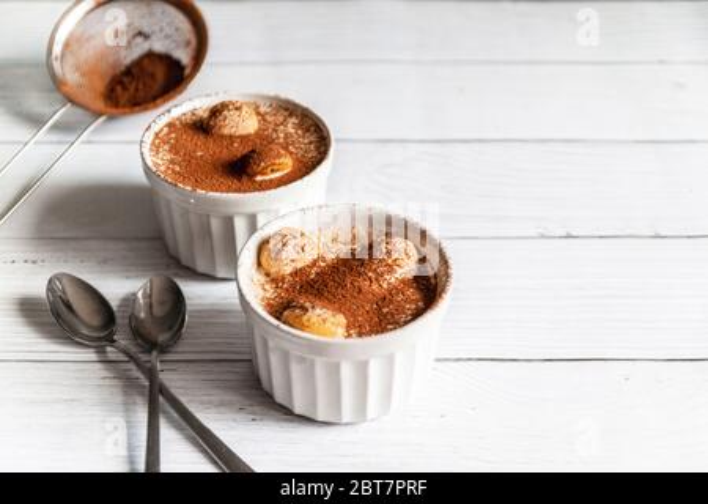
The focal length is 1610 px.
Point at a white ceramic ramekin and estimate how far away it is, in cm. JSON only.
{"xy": [339, 359], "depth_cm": 64.1}
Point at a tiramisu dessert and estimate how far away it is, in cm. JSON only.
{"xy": [342, 282], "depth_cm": 67.3}
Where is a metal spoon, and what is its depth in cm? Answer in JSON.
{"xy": [103, 331], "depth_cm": 70.2}
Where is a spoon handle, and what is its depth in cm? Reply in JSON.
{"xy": [192, 421], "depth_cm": 66.2}
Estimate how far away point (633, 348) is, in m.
0.71
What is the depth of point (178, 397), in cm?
68.0
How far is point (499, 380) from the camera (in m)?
0.69
